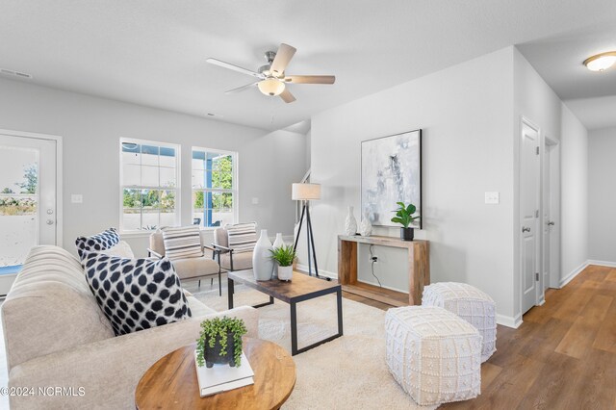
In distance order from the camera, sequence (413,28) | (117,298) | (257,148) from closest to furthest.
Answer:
(117,298) < (413,28) < (257,148)

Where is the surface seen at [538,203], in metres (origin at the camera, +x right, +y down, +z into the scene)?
(2.73, -0.02, 3.64)

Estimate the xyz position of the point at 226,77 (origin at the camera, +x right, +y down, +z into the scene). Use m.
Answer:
(-1.00, -1.57, 3.78)

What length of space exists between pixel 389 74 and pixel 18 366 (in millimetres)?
3905

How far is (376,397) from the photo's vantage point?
188cm

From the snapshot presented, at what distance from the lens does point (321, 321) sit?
306 centimetres

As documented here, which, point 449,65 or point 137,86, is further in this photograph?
point 137,86

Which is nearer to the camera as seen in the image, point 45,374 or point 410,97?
point 45,374

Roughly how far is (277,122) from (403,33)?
11.1 feet

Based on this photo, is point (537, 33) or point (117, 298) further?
point (537, 33)

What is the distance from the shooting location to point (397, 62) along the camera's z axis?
3.36 m

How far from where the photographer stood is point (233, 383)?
3.62 feet

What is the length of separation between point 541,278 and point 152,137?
583cm

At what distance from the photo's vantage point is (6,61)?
3.34 m

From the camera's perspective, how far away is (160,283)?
146 cm

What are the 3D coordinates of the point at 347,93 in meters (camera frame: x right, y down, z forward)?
(0.56, -1.56, 4.32)

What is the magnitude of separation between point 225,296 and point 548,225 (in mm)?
4327

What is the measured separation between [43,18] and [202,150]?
3142 millimetres

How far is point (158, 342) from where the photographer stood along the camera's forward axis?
1.38m

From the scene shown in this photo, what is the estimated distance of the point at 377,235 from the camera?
4195 millimetres

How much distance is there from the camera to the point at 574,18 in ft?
8.29

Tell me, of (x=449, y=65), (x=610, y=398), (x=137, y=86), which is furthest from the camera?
(x=137, y=86)

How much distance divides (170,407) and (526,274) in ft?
12.0
